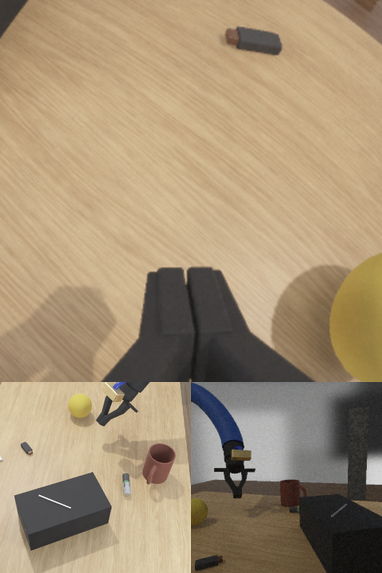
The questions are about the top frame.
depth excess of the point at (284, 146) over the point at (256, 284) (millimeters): 40
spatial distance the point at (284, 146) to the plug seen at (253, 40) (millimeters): 88
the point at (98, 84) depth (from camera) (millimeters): 205
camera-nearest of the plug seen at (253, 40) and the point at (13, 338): point at (13, 338)
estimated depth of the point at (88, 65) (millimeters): 210
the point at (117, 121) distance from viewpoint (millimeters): 197
